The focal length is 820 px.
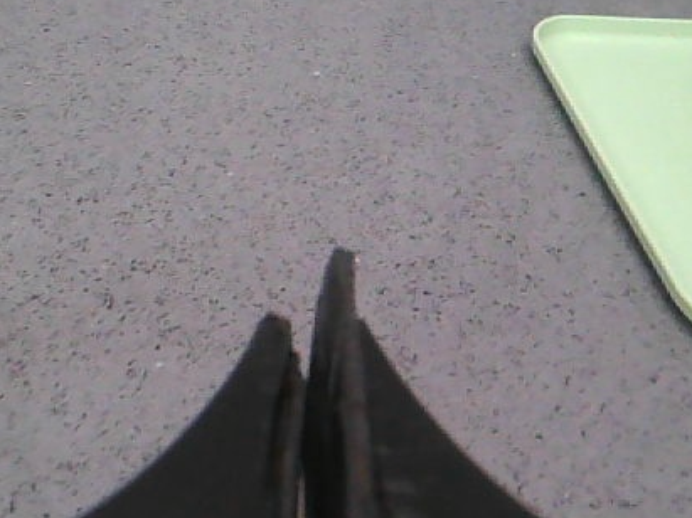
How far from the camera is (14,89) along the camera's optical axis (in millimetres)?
419

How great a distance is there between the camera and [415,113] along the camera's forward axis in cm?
44.6

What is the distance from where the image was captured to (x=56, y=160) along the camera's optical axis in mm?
383

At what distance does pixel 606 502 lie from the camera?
0.293 metres

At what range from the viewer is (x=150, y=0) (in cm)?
50.0

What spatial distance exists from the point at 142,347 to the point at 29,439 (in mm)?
51

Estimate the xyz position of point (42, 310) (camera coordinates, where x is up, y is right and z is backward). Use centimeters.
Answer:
(-2.0, -11.7, -32.0)

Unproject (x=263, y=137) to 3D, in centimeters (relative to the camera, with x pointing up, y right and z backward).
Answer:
(6.2, -4.2, -41.5)

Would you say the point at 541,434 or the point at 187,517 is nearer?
the point at 187,517

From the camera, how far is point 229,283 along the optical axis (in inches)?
13.42

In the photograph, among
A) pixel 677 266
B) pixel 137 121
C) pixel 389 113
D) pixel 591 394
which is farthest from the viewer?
pixel 389 113

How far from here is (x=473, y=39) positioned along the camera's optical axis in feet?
1.681

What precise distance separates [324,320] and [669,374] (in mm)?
250

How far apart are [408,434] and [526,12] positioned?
19.95 inches

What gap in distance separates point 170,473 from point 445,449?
2.8 centimetres

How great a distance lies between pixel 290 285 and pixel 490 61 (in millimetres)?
229

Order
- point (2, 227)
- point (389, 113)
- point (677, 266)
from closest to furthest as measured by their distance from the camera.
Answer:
point (2, 227), point (677, 266), point (389, 113)

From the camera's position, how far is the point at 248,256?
13.89 inches

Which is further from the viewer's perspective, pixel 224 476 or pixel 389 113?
pixel 389 113

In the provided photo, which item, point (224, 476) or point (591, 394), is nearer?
point (224, 476)

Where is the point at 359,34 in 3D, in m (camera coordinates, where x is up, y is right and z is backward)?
(0.139, 0.008, -0.501)

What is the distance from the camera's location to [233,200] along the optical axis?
378mm

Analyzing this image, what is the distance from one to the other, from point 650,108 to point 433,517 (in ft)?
1.462
